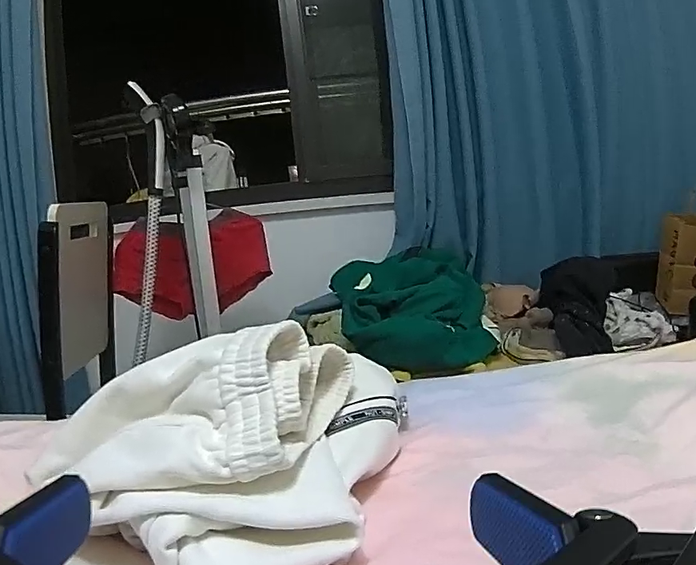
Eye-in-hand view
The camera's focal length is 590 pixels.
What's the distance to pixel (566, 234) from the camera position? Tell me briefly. In this image, the depth of pixel (566, 234) is roughly 1.85 meters.
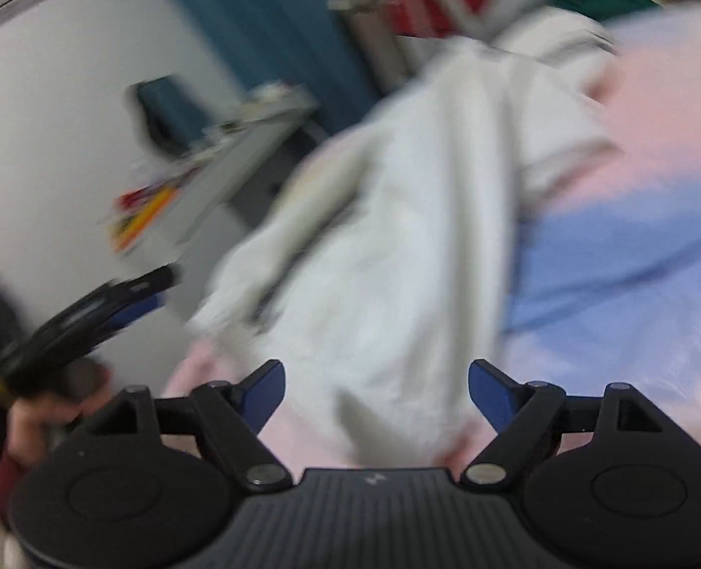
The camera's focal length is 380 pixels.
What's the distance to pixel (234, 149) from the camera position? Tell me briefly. In this image, the depth of pixel (234, 149) is roughly 1.64 meters.
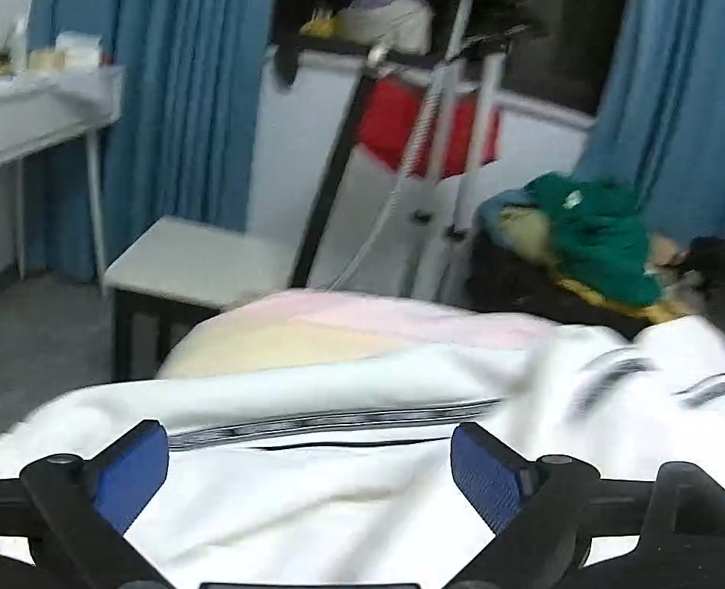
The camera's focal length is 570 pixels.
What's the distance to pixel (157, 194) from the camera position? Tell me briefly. In this image, the depth of pixel (157, 194) is roughly 2.04 meters.
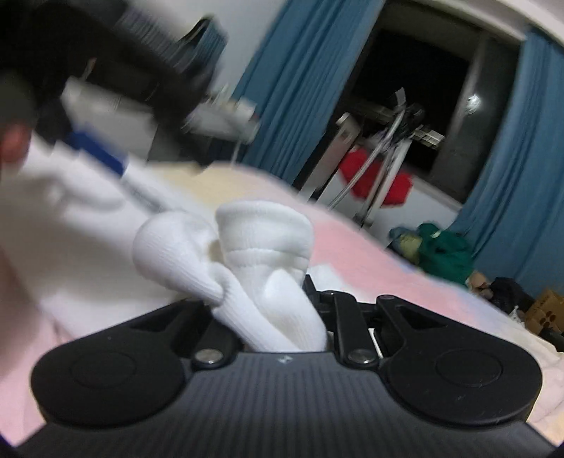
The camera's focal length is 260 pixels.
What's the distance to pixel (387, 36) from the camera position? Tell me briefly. In this image, the depth of pixel (387, 36) is roughly 1.71 meters.
